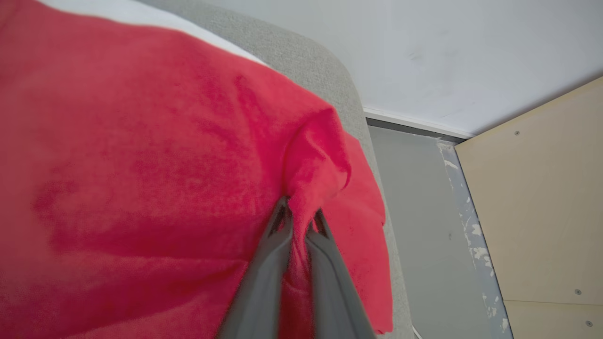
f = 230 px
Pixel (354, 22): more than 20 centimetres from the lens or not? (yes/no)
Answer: yes
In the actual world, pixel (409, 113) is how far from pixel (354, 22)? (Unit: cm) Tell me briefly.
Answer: 40.7 centimetres or so.
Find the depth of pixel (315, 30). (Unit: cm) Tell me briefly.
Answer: Looks like 42.7 centimetres.
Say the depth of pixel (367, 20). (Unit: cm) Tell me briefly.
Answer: Roughly 42.2 centimetres from the viewpoint.
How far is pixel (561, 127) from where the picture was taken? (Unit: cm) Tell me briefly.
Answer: It's about 53.9 centimetres away.
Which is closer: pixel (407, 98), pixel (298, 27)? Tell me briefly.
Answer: Pixel (298, 27), I think.
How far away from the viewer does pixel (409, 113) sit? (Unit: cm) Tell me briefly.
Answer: I'd say 73.5 centimetres.
